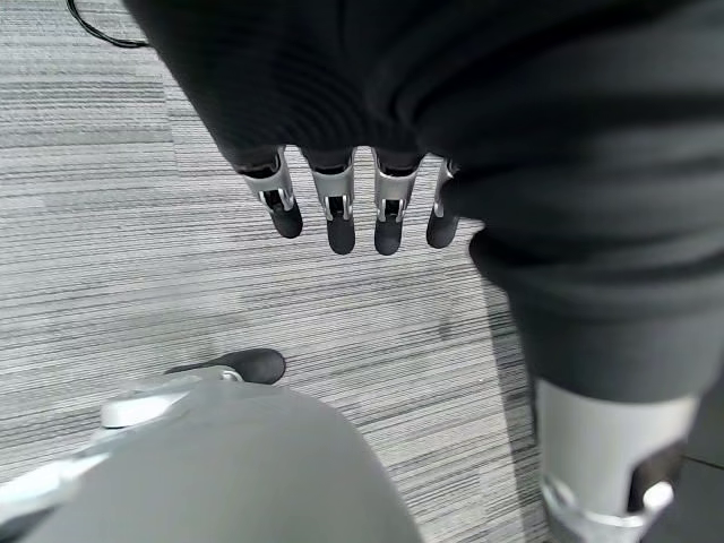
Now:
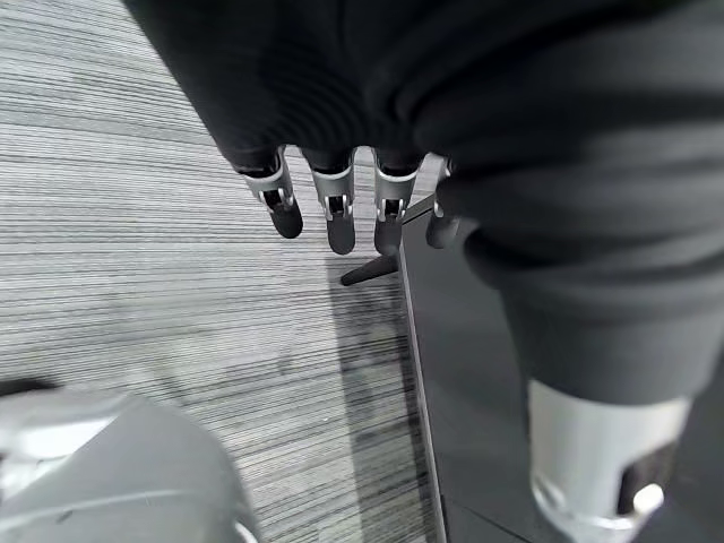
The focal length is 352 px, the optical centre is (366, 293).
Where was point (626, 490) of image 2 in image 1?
on the gripper
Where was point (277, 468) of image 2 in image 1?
[446, 419]
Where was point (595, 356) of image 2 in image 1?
on the gripper
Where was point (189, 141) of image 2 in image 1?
hidden
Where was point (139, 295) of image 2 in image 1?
[343, 277]
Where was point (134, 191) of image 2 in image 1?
hidden
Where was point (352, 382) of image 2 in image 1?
[500, 349]
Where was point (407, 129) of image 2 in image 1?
on the gripper
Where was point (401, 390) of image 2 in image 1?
hidden
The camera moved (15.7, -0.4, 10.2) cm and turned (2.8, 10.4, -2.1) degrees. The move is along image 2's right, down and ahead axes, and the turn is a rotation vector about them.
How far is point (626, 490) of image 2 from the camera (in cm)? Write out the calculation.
Same point in image 1: it moves with the camera, so can't triangulate
Depth by eye ≈ 7.8 cm
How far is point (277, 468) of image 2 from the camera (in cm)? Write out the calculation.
Same point in image 1: (446, 419)
Lens distortion: small
Without the rotation = (446, 419) rotated by (-2.8, -10.4, 2.1) degrees = (377, 437)
Parallax in x = 377 − 277 = 100 px
Pixels from centre = 377 − 366 = 11 px
Depth = (focal length × move right − pixels from centre × move ahead) ÷ parallax = (352 × 15.7 − 11 × 10.2) ÷ 100 = (5526.4 − 112.2) ÷ 100 = 5414.2 ÷ 100 = 54.1 cm
